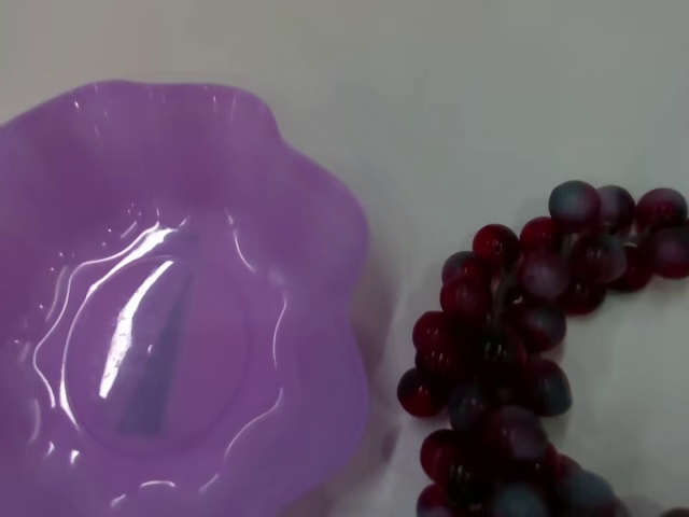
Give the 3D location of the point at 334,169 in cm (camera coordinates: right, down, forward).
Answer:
(-0.9, -4.4, 32.0)

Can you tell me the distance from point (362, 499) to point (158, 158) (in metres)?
0.182

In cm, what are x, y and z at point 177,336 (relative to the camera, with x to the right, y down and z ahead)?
(-8.4, 3.7, 31.5)

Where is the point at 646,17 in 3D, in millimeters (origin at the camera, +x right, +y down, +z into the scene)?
(138, -113, 307)

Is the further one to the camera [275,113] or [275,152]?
[275,113]

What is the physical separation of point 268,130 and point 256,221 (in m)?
0.048

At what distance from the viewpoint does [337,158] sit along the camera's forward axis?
12.65 inches

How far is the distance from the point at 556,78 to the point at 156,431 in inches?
9.73

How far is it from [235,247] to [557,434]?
17.1 centimetres

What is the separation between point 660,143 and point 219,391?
0.227 m

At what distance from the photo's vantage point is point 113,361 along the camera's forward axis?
31.6cm

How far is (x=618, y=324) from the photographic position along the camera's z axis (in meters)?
0.291

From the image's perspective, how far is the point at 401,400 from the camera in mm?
281

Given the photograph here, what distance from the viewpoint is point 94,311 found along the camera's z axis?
1.064ft

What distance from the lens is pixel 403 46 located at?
0.332 m

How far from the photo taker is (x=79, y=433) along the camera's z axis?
305 mm

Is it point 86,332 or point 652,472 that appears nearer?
point 652,472

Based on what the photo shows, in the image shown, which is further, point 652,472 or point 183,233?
point 183,233

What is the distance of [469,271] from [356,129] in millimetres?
92

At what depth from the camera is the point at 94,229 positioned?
12.92 inches

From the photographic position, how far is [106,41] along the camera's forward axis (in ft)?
1.246
